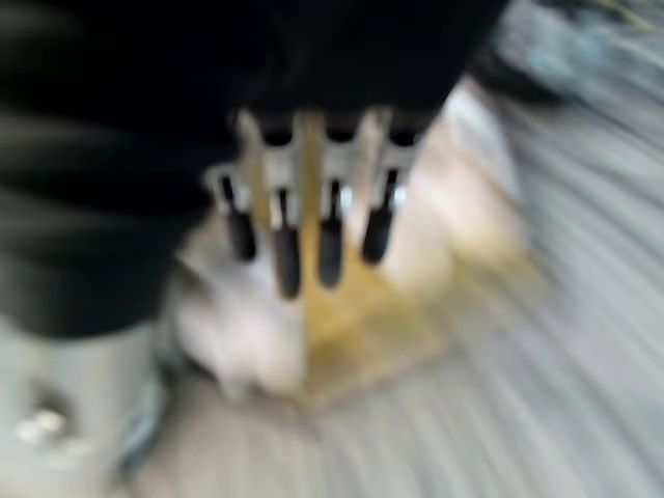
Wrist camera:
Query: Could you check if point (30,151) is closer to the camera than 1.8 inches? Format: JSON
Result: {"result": false}
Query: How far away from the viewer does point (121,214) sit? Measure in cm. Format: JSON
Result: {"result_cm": 10.6}
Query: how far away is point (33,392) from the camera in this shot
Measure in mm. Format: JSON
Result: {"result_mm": 151}
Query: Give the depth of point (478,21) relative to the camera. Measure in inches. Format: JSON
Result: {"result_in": 2.8}
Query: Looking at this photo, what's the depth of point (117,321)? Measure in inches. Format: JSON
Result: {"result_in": 5.7}
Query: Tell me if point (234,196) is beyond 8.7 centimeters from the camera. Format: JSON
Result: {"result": true}
